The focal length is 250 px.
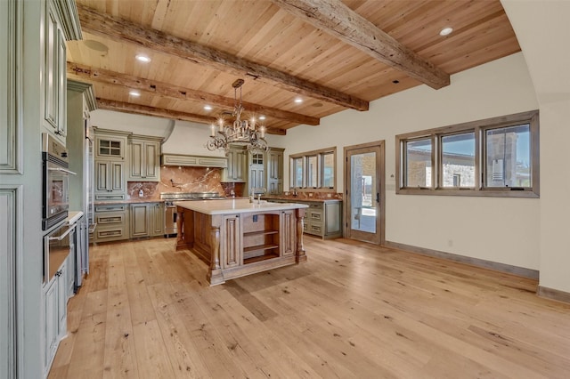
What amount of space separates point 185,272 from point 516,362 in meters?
3.40

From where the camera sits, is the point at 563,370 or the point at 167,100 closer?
the point at 563,370

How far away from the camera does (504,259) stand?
3.43 metres

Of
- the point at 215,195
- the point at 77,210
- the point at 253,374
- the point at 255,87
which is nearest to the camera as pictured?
the point at 253,374

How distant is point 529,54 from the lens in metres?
2.46

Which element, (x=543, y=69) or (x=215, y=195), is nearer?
(x=543, y=69)

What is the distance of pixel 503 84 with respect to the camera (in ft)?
11.2

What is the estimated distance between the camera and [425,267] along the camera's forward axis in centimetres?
365

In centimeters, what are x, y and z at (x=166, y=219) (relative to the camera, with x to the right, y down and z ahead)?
(-261, 66, 560)

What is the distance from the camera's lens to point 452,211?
3.96 meters

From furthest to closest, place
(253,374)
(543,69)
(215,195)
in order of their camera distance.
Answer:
(215,195) → (543,69) → (253,374)

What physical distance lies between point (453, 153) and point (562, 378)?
3.19 metres

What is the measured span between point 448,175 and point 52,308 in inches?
195

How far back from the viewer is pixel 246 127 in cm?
355

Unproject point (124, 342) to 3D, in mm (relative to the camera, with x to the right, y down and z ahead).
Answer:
(-1223, 1162, 1925)

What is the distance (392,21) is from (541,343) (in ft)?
10.2

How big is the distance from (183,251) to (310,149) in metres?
4.03

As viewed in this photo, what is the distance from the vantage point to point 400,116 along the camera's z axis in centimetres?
463

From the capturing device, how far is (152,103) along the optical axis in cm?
517

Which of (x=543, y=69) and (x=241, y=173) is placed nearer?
(x=543, y=69)

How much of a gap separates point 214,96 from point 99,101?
2226 mm

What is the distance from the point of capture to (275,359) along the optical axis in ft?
5.69

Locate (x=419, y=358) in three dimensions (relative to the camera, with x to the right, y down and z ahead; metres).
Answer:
(0.93, 1.16, 1.75)
